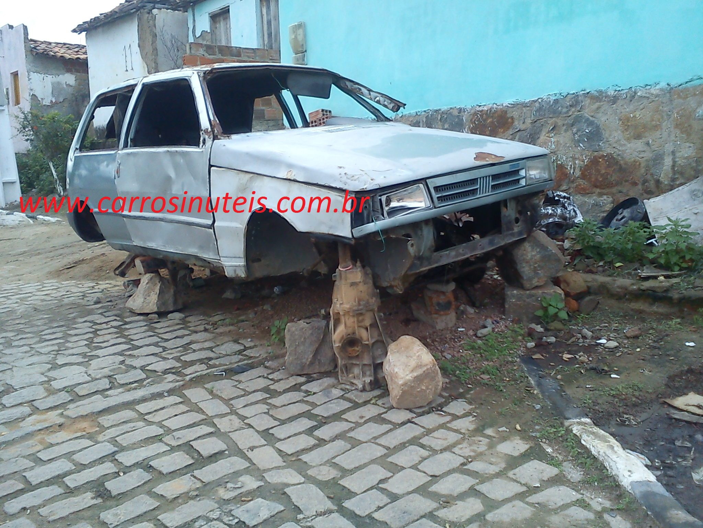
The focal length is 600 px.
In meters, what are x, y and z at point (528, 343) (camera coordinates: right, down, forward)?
(1.19, 0.53, 4.01)

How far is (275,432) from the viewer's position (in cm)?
312

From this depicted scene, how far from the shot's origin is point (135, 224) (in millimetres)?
4922

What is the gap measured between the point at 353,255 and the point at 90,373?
2018 mm

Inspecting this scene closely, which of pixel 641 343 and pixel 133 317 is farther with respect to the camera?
pixel 133 317

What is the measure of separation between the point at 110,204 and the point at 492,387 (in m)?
3.58

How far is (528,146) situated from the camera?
404 cm

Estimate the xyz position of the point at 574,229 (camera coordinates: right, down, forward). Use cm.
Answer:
(192, -30, 516)

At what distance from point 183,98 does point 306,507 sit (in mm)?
3949

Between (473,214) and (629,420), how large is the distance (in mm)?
1670

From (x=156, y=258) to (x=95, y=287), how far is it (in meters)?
1.41

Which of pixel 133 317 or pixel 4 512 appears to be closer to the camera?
pixel 4 512

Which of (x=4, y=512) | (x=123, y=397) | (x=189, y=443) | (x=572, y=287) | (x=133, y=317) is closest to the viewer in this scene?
(x=4, y=512)

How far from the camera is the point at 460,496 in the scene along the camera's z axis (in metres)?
2.47

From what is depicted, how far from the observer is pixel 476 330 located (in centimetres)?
419

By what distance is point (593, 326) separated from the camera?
4.24m

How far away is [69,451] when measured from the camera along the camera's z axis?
3025mm

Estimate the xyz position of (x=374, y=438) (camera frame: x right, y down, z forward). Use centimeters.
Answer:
(11, 87, 299)

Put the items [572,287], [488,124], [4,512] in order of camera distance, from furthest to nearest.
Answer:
[488,124]
[572,287]
[4,512]

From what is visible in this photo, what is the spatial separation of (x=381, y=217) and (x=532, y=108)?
3781 mm

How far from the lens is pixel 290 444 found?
2996 millimetres

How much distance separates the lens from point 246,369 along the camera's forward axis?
158 inches
